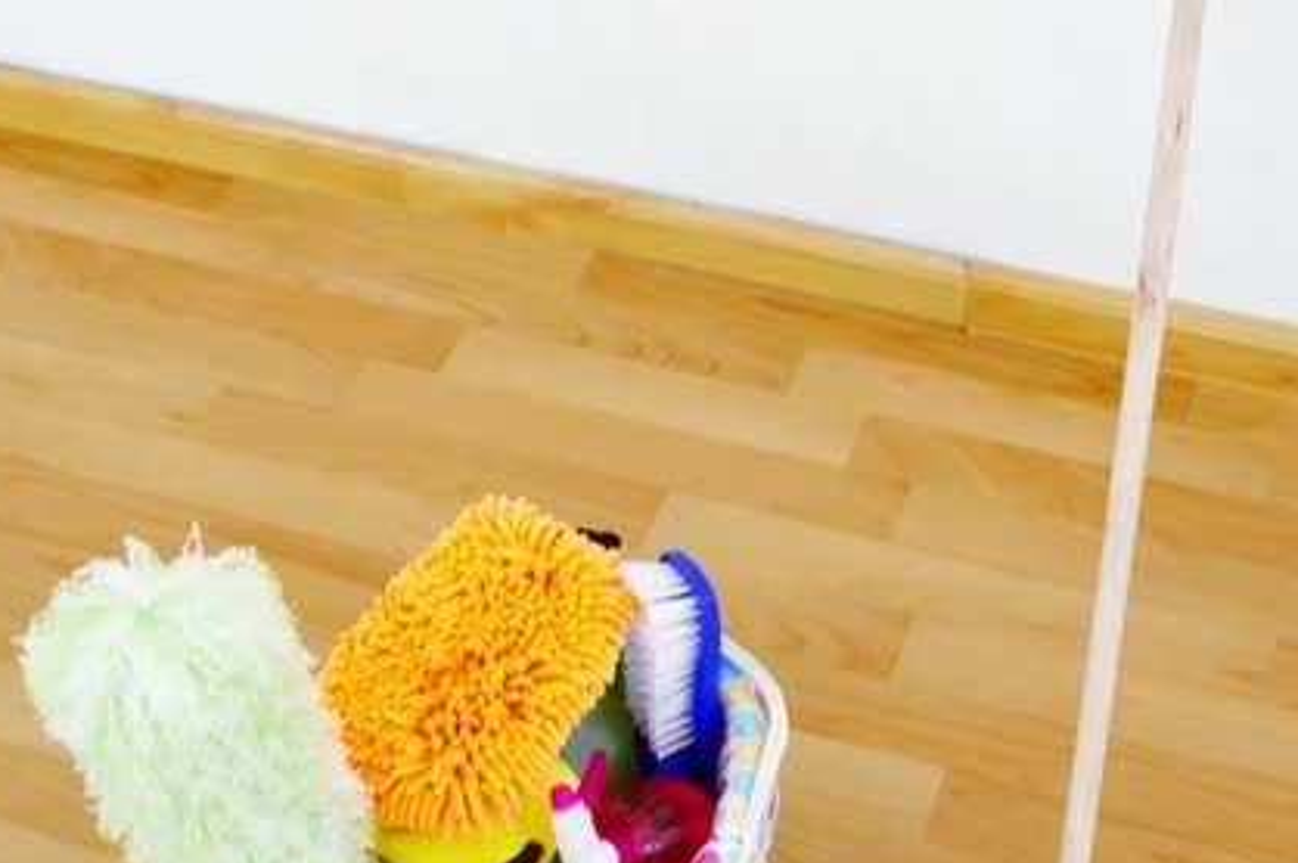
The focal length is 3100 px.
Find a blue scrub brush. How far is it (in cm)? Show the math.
Pixel: (675, 668)
Endpoints: (666, 554), (684, 777)
Span in pixels = sqrt((684 - 666)^2 + (777 - 554)^2) = 224 px
Physical span ≈ 14.4 cm
Depth = focal length * physical span / span in pixels = 3100 * 14.4 / 224 = 199.3 cm
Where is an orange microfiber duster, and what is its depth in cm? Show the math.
Pixel: (476, 668)
Endpoints: (380, 814), (569, 529)
Span in pixels = sqrt((569 - 380)^2 + (814 - 529)^2) = 342 px
Physical span ≈ 20.8 cm
Depth = focal length * physical span / span in pixels = 3100 * 20.8 / 342 = 188.5 cm
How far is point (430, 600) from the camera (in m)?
1.904
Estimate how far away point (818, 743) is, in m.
2.352
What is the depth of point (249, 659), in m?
1.725
